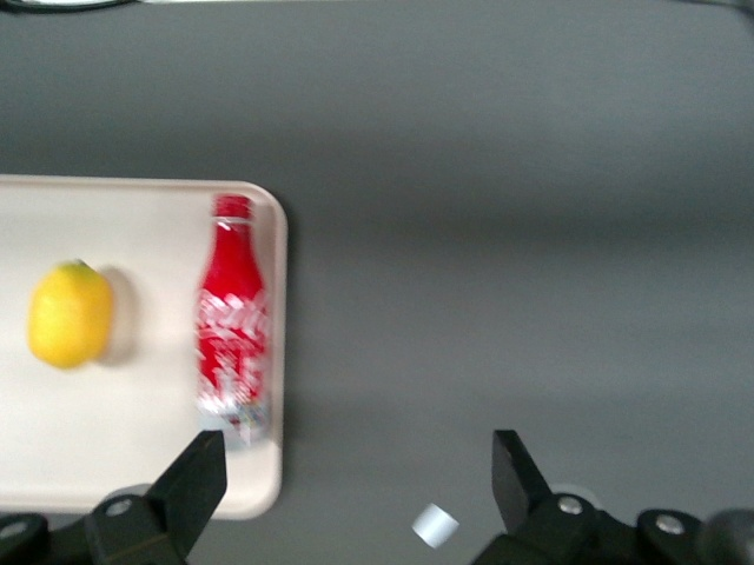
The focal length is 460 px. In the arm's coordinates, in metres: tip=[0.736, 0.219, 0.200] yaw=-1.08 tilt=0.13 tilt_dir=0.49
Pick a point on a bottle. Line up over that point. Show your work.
Bottle: pixel (233, 324)
Going straight down, the gripper lands at: (372, 348)
Error right in the image ≈ -0.099 m
Error up in the image ≈ 0.025 m
Image right, in the arm's axes = (cos(yaw), sin(yaw)) = (cos(-1.08), sin(-1.08)) = (0.471, -0.882)
Image up, in the arm's axes = (-sin(yaw), cos(yaw)) = (0.882, 0.471)
Move = error right × image right + error up × image up = -0.099 × (0.471, -0.882) + 0.025 × (0.882, 0.471) = (-0.025, 0.099) m
Goal = tip + move = (0.736, 0.219) + (-0.025, 0.099) = (0.711, 0.318) m
Distance to move = √((-0.025)² + 0.099²) = 0.102 m
Lined up to begin with (within 0.02 m)? 0.102 ≥ 0.02, so no
